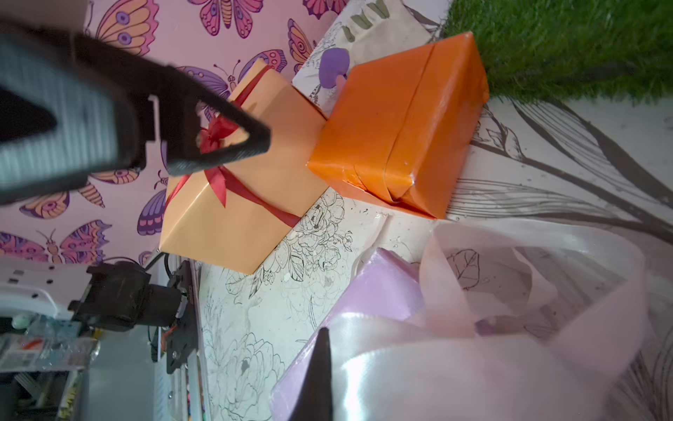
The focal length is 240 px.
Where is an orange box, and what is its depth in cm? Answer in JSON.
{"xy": [396, 136], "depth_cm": 19.7}
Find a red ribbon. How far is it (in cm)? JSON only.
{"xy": [223, 180], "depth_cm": 25.9}
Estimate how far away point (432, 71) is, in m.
0.202
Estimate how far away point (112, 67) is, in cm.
11.9
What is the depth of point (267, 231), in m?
0.332
